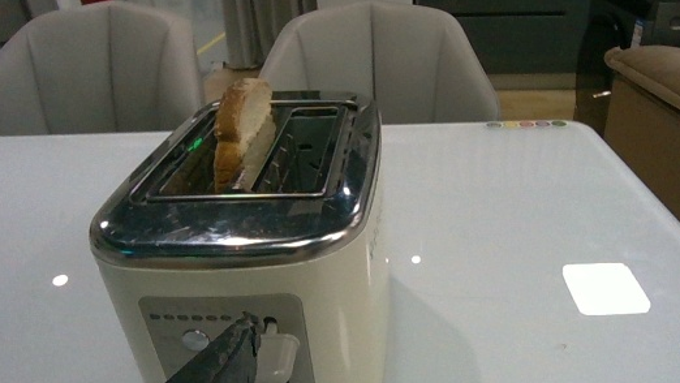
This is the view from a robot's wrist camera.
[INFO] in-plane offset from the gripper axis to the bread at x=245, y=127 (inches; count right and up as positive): -5, -2
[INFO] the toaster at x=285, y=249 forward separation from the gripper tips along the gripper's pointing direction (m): 0.13
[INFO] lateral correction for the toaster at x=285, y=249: left
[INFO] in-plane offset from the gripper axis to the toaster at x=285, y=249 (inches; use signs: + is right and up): -3, -3
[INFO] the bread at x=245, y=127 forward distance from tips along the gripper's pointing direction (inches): 10
